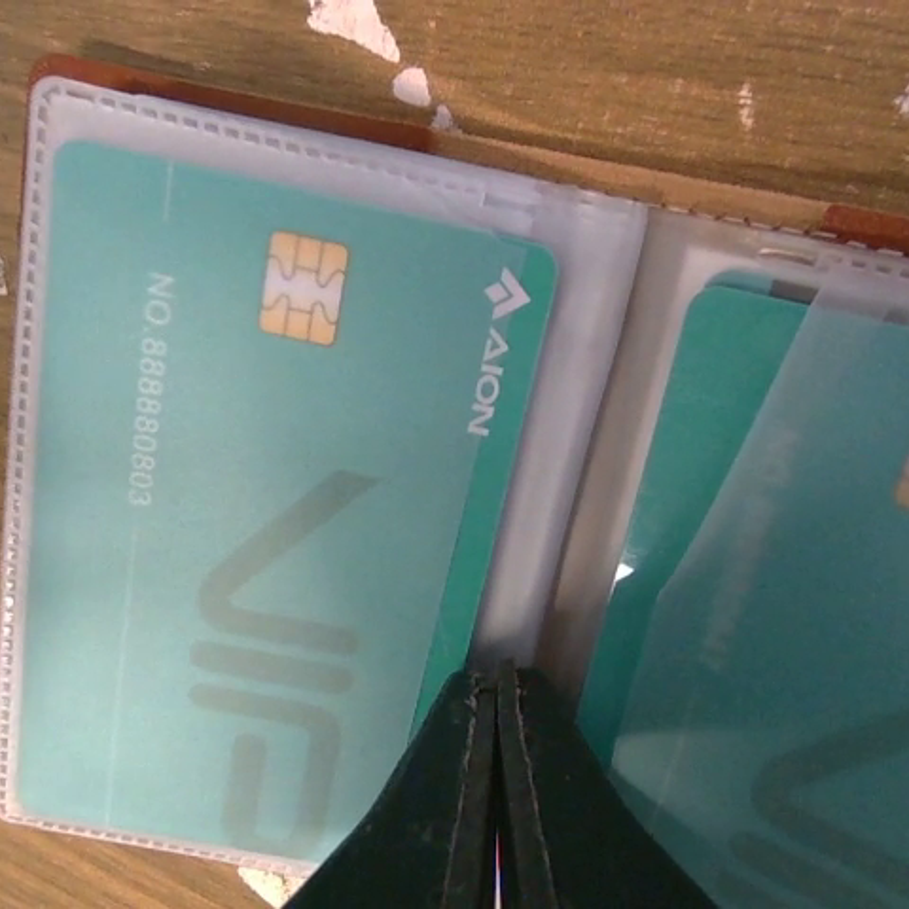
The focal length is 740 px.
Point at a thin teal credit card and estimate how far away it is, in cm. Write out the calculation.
Location: (285, 377)
Endpoints: (33, 472), (486, 571)
Size in the image = sqrt((486 - 33)^2 + (571 - 472)^2) = 464 px
Real size ≈ 5.8 cm
Distance from the camera = focal length * real size / size in the image = 740 * 5.8 / 464 = 9.2 cm
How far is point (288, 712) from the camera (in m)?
0.095
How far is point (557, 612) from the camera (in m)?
0.088
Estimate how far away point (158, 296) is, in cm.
8.4
